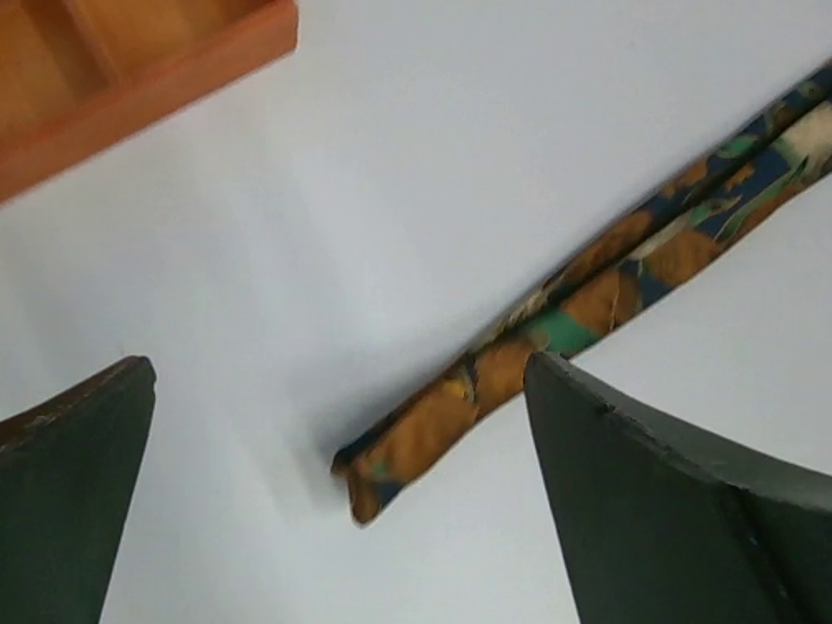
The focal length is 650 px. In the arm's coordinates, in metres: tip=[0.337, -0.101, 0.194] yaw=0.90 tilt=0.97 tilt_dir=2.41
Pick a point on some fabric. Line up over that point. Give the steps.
Fabric: pixel (809, 132)
Going straight down, the gripper lands at: (311, 348)
Offset right in the image ≈ 0.270 m
Offset up in the image ≈ 0.112 m
Image right, in the arm's axes = (cos(yaw), sin(yaw)) = (cos(0.90), sin(0.90)) = (0.622, 0.783)
Image up, in the arm's axes = (-sin(yaw), cos(yaw)) = (-0.783, 0.622)
Move = offset right * image right + offset up * image up = 0.270 * (0.622, 0.783) + 0.112 * (-0.783, 0.622) = (0.080, 0.281) m
Goal = tip + move = (0.337, -0.101) + (0.080, 0.281) = (0.417, 0.180) m
Distance to move = sqrt(0.080^2 + 0.281^2) = 0.292 m
Already lined up (within 0.02 m)? 0.292 >= 0.02, so no
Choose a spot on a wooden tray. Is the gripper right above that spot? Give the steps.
Wooden tray: pixel (28, 25)
Going straight down, the gripper lands at: (311, 348)
Offset right in the image ≈ -0.139 m
Offset up in the image ≈ 0.161 m
Image right, in the arm's axes = (cos(yaw), sin(yaw)) = (cos(0.90), sin(0.90)) = (0.622, 0.783)
Image up, in the arm's axes = (-sin(yaw), cos(yaw)) = (-0.783, 0.622)
Move = offset right * image right + offset up * image up = -0.139 * (0.622, 0.783) + 0.161 * (-0.783, 0.622) = (-0.213, -0.009) m
Goal = tip + move = (0.337, -0.101) + (-0.213, -0.009) = (0.124, -0.110) m
Distance to move = sqrt((-0.213)^2 + (-0.009)^2) = 0.213 m
Lined up (within 0.02 m)? 0.213 >= 0.02, so no
